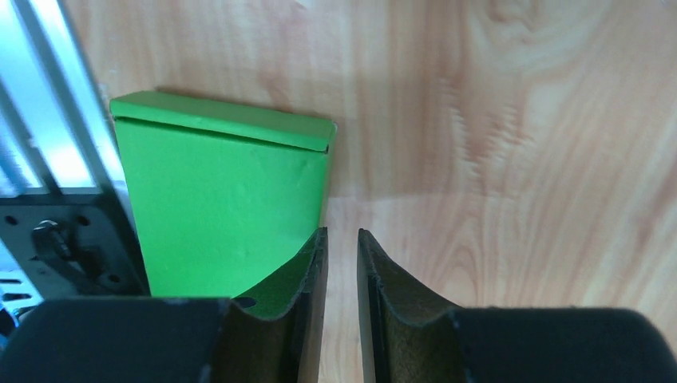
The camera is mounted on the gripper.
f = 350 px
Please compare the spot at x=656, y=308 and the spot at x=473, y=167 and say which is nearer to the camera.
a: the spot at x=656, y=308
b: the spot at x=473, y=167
b
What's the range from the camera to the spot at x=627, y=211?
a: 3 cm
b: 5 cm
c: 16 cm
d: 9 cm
c
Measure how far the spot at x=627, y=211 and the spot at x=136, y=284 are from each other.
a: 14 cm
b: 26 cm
b
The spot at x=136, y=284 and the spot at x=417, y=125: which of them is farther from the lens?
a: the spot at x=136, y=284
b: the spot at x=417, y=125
a
